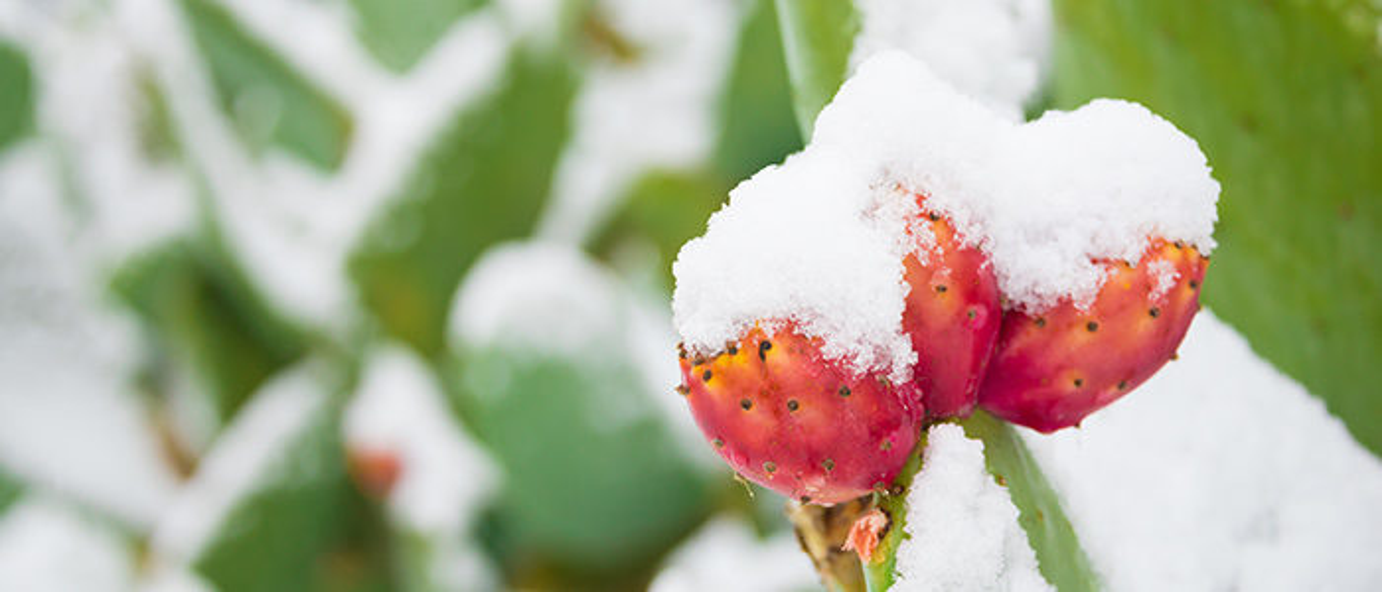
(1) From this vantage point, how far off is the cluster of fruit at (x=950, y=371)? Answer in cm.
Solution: 44.0 centimeters
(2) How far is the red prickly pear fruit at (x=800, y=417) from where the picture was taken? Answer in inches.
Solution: 16.5 inches
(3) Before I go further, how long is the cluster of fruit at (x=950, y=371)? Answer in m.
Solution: 0.108 meters
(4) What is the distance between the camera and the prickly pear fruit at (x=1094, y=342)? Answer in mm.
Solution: 442 millimeters
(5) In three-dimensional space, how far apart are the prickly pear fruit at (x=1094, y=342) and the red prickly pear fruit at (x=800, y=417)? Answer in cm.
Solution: 7.0 centimeters
